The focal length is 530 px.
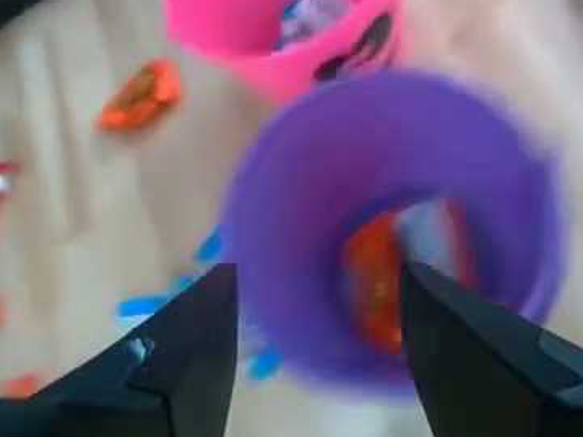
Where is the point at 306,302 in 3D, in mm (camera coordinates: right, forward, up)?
(8, 302, -47)

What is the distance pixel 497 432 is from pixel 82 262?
0.406 m

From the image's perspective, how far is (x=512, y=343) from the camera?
0.240 feet

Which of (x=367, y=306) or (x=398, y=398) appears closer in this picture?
(x=398, y=398)

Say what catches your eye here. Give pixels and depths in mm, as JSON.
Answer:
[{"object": "purple basket", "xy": [397, 237], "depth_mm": 317}]

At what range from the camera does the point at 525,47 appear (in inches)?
13.48

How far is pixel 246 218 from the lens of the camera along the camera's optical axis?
0.265 m

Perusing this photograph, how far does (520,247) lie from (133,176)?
0.301 metres

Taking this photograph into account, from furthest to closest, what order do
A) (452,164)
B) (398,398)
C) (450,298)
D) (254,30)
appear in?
(254,30), (452,164), (398,398), (450,298)

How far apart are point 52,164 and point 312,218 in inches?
10.95

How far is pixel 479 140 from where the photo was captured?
0.253 m

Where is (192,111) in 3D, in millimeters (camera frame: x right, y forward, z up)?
(-81, 428, 87)

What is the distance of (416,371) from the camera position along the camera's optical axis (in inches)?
3.87

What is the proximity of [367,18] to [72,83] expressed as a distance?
328 millimetres

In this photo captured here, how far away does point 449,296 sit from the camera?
0.293 feet

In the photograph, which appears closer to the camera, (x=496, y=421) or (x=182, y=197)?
(x=496, y=421)

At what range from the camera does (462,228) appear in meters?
0.311

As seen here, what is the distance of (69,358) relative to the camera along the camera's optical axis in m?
0.406
